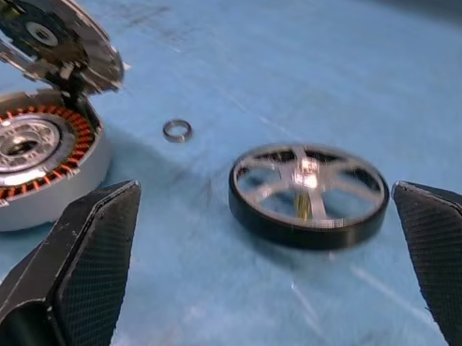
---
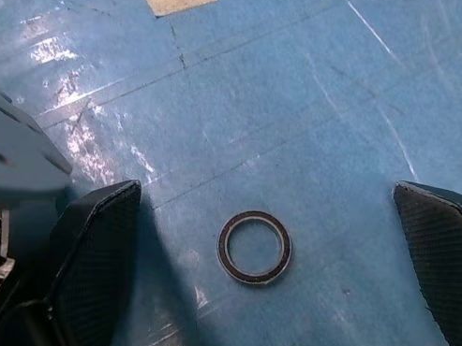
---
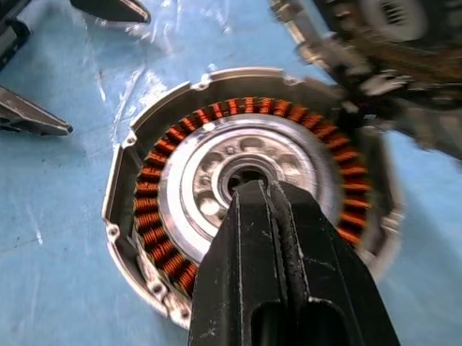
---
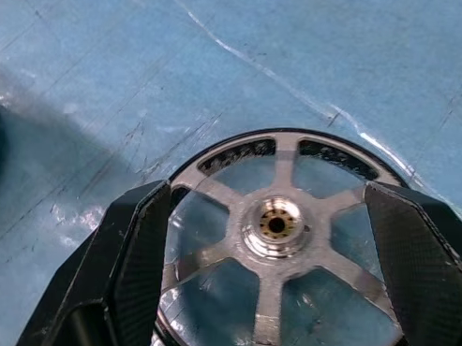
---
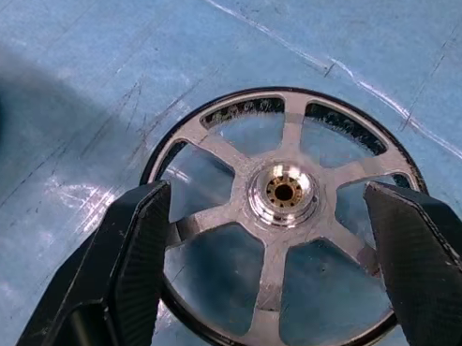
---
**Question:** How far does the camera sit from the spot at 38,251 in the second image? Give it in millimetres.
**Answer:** 65

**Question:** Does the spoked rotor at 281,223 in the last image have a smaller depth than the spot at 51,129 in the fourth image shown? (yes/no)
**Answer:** Yes.

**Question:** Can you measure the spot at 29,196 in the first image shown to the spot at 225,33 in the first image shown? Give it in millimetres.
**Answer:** 241

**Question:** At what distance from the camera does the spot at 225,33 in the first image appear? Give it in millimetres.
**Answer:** 351

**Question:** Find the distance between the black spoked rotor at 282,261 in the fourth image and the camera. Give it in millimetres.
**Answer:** 115

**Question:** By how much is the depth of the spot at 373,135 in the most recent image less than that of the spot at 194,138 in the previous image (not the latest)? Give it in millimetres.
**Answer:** 30

